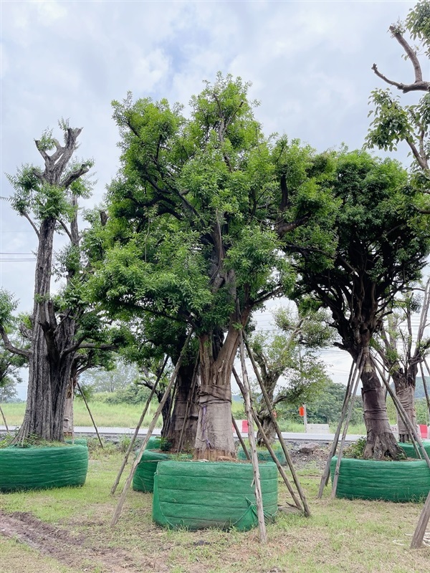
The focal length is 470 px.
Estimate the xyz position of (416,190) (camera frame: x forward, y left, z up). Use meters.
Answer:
(7.27, -3.13, 1.50)

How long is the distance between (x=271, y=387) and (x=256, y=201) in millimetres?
9744

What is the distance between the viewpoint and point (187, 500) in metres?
6.11

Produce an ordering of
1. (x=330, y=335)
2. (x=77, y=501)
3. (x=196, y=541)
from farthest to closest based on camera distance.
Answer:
1. (x=330, y=335)
2. (x=77, y=501)
3. (x=196, y=541)

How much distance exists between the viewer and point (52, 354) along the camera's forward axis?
11.0 meters

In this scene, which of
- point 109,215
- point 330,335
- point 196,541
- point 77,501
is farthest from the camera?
point 330,335

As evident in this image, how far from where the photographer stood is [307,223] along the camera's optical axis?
8.84m

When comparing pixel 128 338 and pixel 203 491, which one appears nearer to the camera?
pixel 203 491

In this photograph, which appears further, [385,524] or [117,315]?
[117,315]

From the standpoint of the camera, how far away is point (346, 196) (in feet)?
31.7

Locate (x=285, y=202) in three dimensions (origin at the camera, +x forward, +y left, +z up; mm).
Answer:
(8477, -1282, 1529)

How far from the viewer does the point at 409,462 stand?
877 centimetres

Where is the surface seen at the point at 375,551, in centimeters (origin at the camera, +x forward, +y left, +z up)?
(535, -184, -304)

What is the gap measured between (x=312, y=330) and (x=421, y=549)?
416 inches

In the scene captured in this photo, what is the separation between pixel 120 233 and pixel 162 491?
5.25 metres

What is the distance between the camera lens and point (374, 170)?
9.63 metres

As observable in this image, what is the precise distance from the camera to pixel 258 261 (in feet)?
23.5

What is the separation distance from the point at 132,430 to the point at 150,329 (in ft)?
60.6

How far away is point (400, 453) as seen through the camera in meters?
9.88

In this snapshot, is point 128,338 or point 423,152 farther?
point 128,338

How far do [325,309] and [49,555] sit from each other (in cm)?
1115

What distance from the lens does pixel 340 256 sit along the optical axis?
1015 centimetres

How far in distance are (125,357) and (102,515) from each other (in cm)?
552
